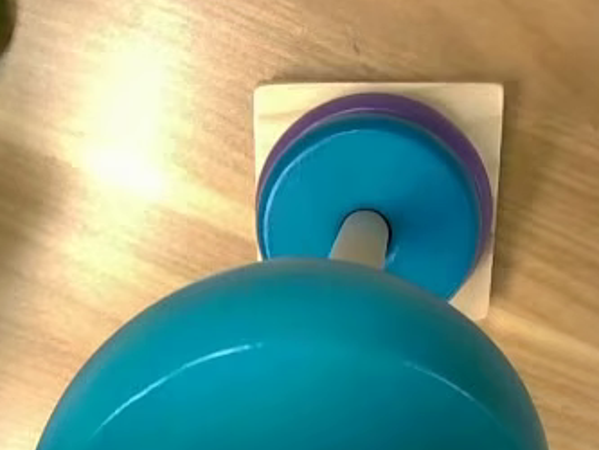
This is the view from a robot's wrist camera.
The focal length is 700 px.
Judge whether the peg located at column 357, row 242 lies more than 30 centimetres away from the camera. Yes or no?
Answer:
No
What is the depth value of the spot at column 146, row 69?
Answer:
Around 26.4 centimetres
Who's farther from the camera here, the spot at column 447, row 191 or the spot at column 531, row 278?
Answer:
The spot at column 531, row 278
